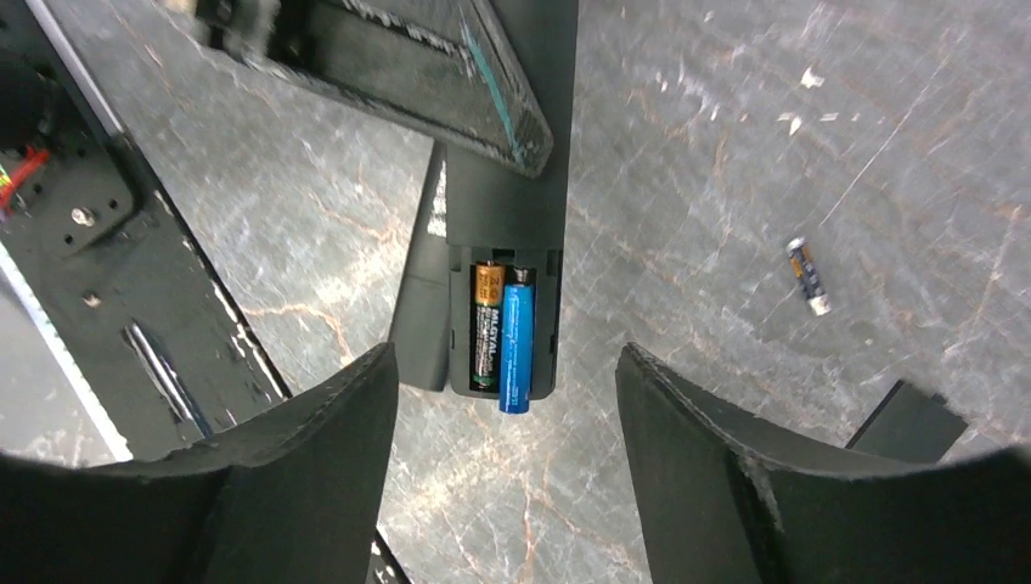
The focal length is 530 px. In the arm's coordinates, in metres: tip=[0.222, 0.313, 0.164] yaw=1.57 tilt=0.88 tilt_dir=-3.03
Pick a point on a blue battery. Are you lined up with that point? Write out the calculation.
Blue battery: pixel (516, 347)
Going straight down, the gripper lands at: (517, 344)
Error right in the image: about -0.001 m
Error up in the image: about -0.001 m
Image right, in the arm's axes = (cos(yaw), sin(yaw)) = (cos(1.57), sin(1.57)) = (0.001, 1.000)
Image up, in the arm's axes = (-sin(yaw), cos(yaw)) = (-1.000, 0.001)
Move = error right * image right + error up * image up = -0.001 * (0.001, 1.000) + (-0.001) * (-1.000, 0.001) = (0.001, -0.001) m
Goal = tip + move = (0.222, 0.313) + (0.001, -0.001) = (0.223, 0.312) m
Distance to move = sqrt(0.001^2 + (-0.001)^2) = 0.001 m
Lined up (within 0.02 m)? 0.001 < 0.02, so yes
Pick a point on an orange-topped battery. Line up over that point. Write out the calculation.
Orange-topped battery: pixel (485, 319)
Going straight down, the gripper lands at: (517, 344)
Error right in the image: about -0.011 m
Error up in the image: about 0.008 m
Image right, in the arm's axes = (cos(yaw), sin(yaw)) = (cos(1.57), sin(1.57)) = (0.001, 1.000)
Image up, in the arm's axes = (-sin(yaw), cos(yaw)) = (-1.000, 0.001)
Move = error right * image right + error up * image up = -0.011 * (0.001, 1.000) + 0.008 * (-1.000, 0.001) = (-0.008, -0.011) m
Goal = tip + move = (0.222, 0.313) + (-0.008, -0.011) = (0.214, 0.302) m
Distance to move = sqrt((-0.008)^2 + (-0.011)^2) = 0.014 m
Lined up already (within 0.02 m)? 0.014 < 0.02, so yes
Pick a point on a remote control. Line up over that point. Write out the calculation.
Remote control: pixel (500, 209)
Going straight down, the gripper lands at: (517, 344)
Error right in the image: about -0.004 m
Error up in the image: about 0.042 m
Image right, in the arm's axes = (cos(yaw), sin(yaw)) = (cos(1.57), sin(1.57)) = (0.001, 1.000)
Image up, in the arm's axes = (-sin(yaw), cos(yaw)) = (-1.000, 0.001)
Move = error right * image right + error up * image up = -0.004 * (0.001, 1.000) + 0.042 * (-1.000, 0.001) = (-0.042, -0.004) m
Goal = tip + move = (0.222, 0.313) + (-0.042, -0.004) = (0.180, 0.309) m
Distance to move = sqrt((-0.042)^2 + (-0.004)^2) = 0.042 m
Lined up already (within 0.02 m)? 0.042 >= 0.02, so no
